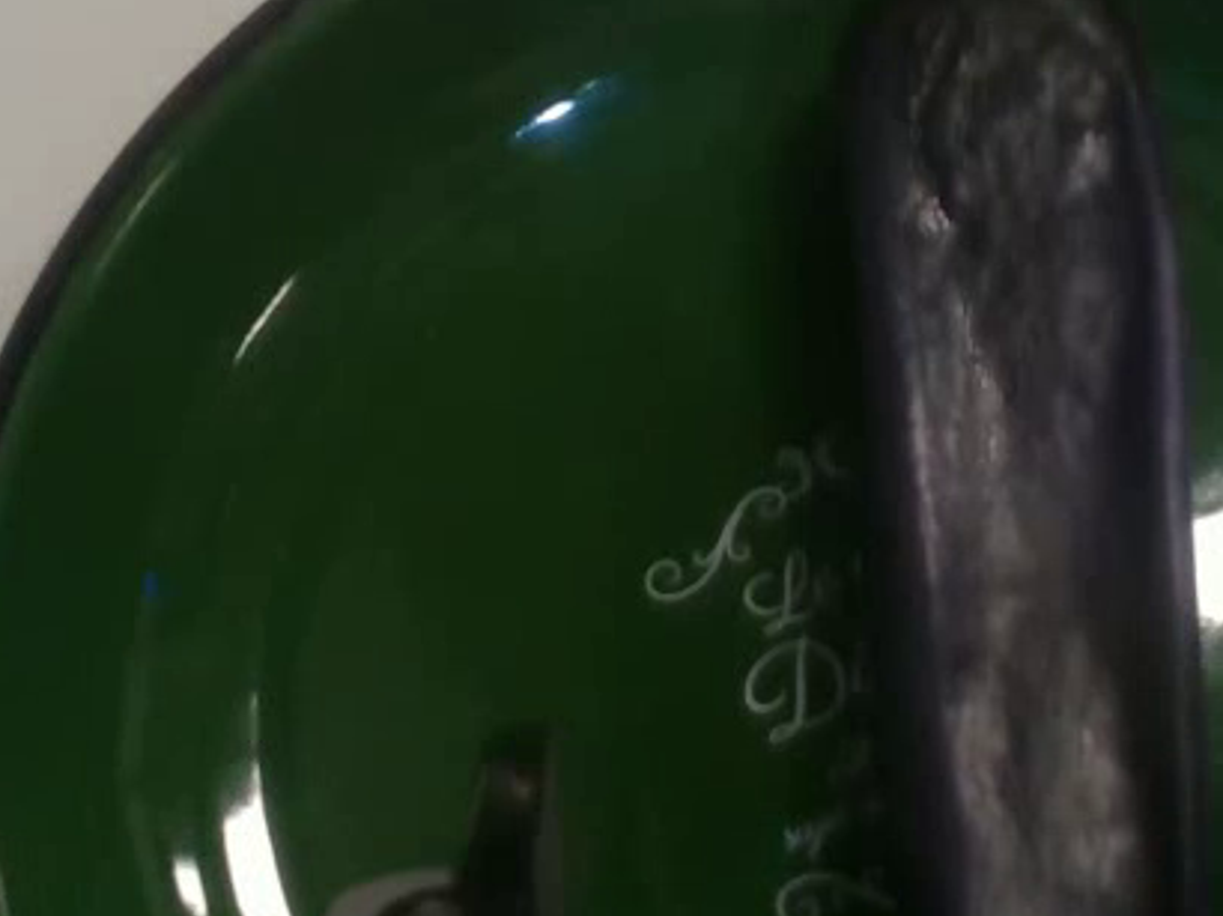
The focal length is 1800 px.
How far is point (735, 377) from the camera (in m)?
0.244
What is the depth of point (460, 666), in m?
0.237
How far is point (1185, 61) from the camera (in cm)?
24.2
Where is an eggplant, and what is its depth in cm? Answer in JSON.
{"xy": [1024, 511], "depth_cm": 20.5}
